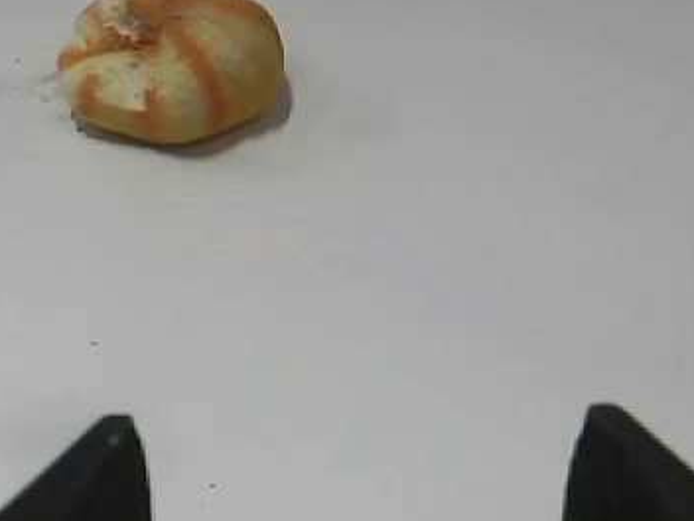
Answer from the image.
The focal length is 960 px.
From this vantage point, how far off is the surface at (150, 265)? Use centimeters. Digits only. 36.8
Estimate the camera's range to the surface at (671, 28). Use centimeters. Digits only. 49.6
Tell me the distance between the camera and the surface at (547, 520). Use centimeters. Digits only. 30.7
